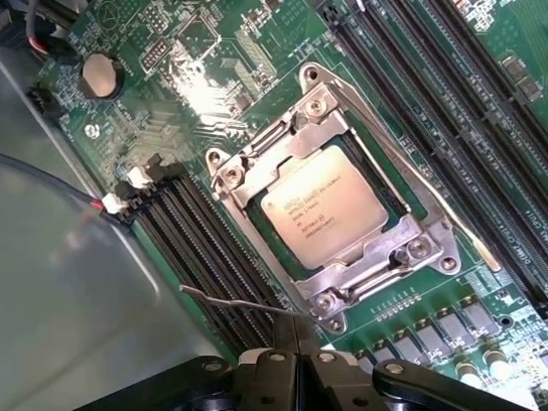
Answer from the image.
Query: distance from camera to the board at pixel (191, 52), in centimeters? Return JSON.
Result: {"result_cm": 18.0}
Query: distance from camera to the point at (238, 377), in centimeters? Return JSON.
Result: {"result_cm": 10.7}
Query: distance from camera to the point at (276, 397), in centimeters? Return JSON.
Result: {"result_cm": 8.8}
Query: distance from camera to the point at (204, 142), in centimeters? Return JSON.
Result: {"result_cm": 18.5}
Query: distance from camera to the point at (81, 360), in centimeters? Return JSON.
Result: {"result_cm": 14.6}
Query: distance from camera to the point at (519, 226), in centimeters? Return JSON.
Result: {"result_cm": 14.9}
